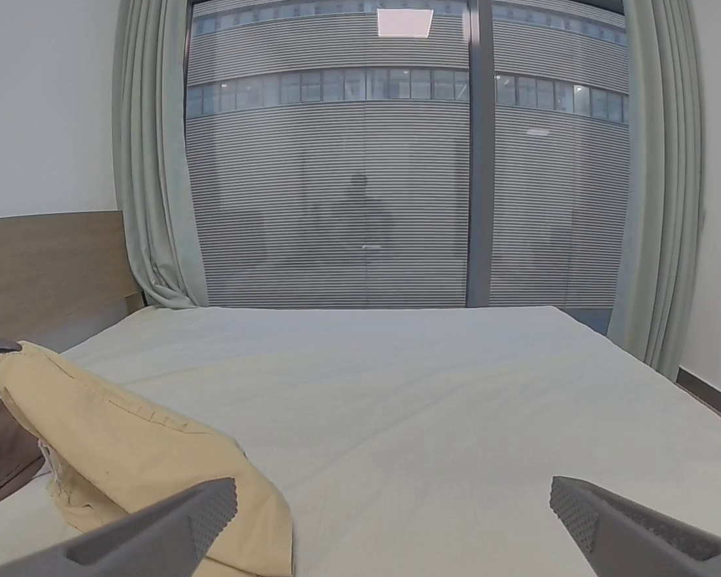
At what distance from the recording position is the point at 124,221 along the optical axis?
4.516ft

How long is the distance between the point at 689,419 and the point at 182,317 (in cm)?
170.1

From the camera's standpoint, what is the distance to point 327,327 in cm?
120.5

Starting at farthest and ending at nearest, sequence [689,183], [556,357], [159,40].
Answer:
1. [159,40]
2. [689,183]
3. [556,357]

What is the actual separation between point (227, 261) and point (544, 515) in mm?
1622

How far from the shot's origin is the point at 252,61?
4.705ft

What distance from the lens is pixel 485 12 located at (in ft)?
3.949

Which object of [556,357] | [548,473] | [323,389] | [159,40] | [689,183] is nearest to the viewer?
[548,473]

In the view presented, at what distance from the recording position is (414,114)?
1454mm

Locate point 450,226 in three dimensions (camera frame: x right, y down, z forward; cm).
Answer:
(41.2, -28.9, 154.2)

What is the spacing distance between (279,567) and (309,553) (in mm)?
43

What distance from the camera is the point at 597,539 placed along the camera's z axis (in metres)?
0.059

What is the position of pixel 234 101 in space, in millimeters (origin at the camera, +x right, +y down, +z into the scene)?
(-604, -884, 1478)

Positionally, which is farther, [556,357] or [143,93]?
[143,93]

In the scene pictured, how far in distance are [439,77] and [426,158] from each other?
0.391 metres

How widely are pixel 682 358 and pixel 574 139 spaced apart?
1190mm

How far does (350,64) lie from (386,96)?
226mm

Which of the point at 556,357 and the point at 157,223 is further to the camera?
the point at 157,223

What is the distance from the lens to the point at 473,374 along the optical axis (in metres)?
0.795

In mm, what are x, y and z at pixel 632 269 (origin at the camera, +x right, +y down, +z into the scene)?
(1193, -104, 1235)

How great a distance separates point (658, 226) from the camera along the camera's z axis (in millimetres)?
1165

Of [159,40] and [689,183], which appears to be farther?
[159,40]

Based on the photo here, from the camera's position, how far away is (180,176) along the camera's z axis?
1.413 m
